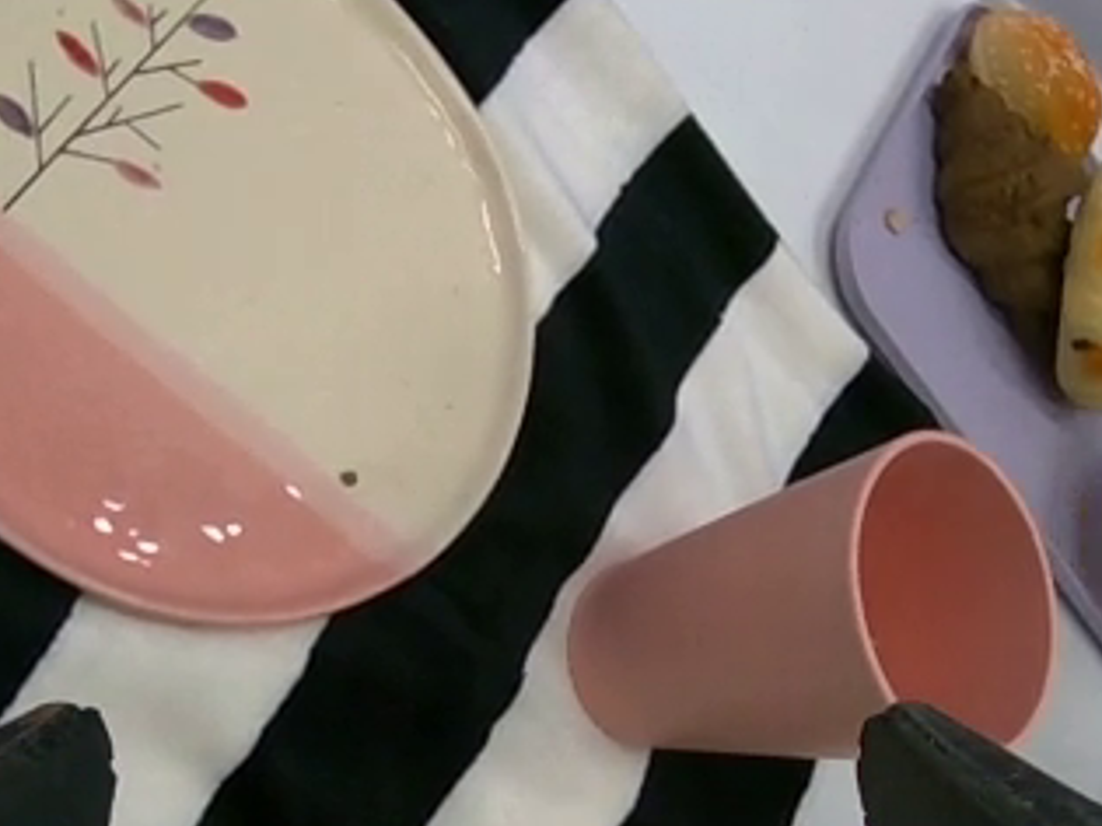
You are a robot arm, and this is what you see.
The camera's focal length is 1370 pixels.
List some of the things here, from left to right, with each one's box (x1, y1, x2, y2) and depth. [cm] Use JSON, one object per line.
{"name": "pink cup", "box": [570, 434, 1057, 756], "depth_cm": 40.1}
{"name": "brown croissant", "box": [931, 10, 1102, 357], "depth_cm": 60.3}
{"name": "bread roll", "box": [966, 10, 1102, 158], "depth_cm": 61.2}

